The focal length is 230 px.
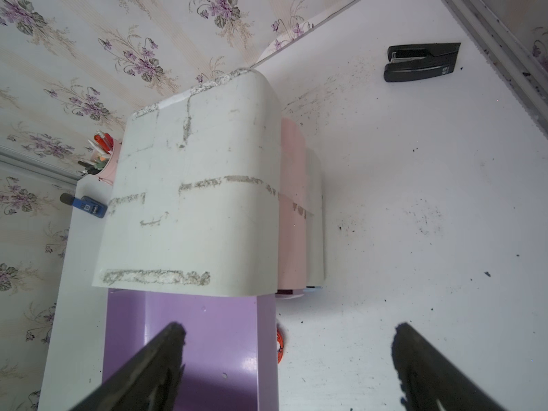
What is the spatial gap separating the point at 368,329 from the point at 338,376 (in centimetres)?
7.2

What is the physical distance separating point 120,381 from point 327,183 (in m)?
0.365

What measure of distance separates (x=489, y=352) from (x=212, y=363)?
30.6 cm

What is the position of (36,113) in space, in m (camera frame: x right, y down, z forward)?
(-0.629, -0.227, 0.638)

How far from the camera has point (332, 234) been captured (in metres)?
0.367

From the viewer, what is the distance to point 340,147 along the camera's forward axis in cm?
40.2

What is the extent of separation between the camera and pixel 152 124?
10.07 inches

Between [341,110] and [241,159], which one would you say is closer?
[241,159]

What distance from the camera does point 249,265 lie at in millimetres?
174

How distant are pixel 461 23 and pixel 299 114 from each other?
29.7 cm

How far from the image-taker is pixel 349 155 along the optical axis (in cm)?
39.1

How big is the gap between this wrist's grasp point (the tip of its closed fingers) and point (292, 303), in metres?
0.289

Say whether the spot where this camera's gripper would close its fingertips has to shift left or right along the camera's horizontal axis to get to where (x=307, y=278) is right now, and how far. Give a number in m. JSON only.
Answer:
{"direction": "right", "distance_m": 0.036}

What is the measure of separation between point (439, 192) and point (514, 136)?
0.112 meters

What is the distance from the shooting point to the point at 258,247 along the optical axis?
0.600ft

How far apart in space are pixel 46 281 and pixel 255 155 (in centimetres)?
88.4

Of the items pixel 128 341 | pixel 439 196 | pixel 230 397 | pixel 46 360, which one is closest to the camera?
pixel 230 397

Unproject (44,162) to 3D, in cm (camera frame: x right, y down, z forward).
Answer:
(-74.2, -12.9, 77.8)

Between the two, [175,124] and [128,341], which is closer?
[175,124]

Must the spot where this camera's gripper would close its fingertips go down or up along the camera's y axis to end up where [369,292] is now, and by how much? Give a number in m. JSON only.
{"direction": "down", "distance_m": 0.064}

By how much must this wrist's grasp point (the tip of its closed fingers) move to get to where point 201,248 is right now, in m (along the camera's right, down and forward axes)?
(-0.061, -0.019, 0.087)

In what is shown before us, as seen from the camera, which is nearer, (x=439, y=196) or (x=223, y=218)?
(x=223, y=218)

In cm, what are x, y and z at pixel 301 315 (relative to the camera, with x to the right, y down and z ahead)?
(4.4, 15.8, 35.6)

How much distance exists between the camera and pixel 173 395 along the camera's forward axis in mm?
89

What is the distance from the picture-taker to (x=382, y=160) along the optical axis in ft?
1.190

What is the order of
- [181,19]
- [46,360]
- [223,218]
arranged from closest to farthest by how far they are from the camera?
[223,218]
[181,19]
[46,360]

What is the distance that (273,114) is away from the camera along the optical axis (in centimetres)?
22.7
